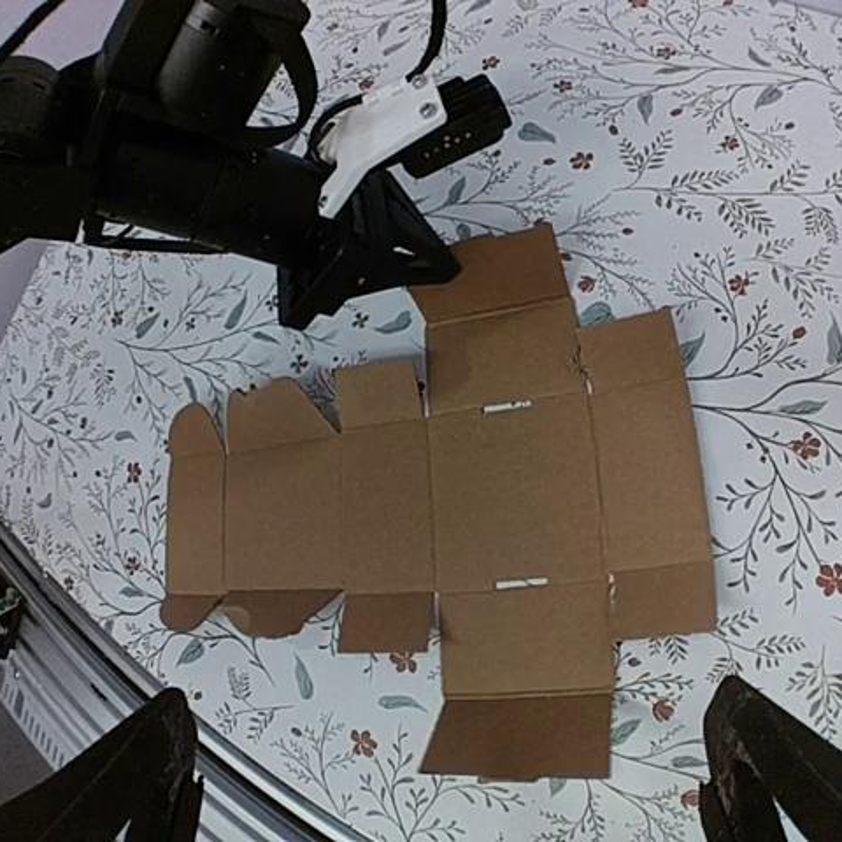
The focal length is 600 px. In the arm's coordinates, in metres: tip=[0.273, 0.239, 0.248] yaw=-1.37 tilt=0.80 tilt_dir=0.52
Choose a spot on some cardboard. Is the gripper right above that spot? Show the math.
Cardboard: at (528, 500)
Going straight down, the gripper lands at: (579, 639)
Gap right in the picture ≈ -0.024 m
Gap up in the picture ≈ 0.080 m
Picture right, in the arm's axes = (cos(yaw), sin(yaw)) = (cos(-1.37), sin(-1.37)) = (0.199, -0.980)
Picture up, in the arm's axes = (-sin(yaw), cos(yaw)) = (0.980, 0.199)
Move = gap right · picture right + gap up · picture up = -0.024 · (0.199, -0.980) + 0.080 · (0.980, 0.199) = (0.074, 0.039) m
Goal = tip + move = (0.273, 0.239) + (0.074, 0.039) = (0.347, 0.278) m
Distance to move = √(0.074² + 0.039²) = 0.084 m
Lined up (within 0.02 m)? 0.084 ≥ 0.02, so no
